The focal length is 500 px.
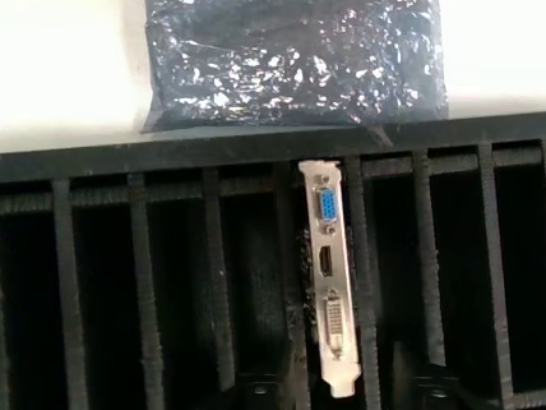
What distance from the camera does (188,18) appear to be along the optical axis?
36.7cm

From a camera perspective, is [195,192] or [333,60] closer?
[195,192]

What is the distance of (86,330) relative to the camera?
283 millimetres

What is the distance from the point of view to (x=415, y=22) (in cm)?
38.0

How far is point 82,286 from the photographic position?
0.927 feet

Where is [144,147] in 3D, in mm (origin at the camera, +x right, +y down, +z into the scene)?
(-64, -29, 256)

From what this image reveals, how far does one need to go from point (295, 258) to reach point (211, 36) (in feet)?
0.614

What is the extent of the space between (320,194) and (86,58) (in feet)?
0.771

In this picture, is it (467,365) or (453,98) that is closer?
(467,365)

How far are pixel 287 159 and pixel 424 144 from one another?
7.5cm

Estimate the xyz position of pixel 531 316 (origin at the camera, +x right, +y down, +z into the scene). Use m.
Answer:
(0.155, 0.067, 0.291)

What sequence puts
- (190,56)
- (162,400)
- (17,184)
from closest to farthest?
(17,184) < (162,400) < (190,56)

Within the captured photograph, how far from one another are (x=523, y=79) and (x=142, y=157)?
32.1cm

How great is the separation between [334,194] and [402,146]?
0.045m

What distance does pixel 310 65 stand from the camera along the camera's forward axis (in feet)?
1.229

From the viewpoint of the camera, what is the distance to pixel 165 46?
0.366 meters

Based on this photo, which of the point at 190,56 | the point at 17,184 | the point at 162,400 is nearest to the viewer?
the point at 17,184

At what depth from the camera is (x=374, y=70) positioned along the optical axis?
376 millimetres

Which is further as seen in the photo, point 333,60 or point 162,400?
point 333,60

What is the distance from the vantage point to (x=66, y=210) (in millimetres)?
265

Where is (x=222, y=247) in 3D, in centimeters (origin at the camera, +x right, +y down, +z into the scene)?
(-2.7, 2.2, 27.8)

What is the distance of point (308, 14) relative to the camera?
37.5cm

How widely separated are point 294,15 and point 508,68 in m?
0.185
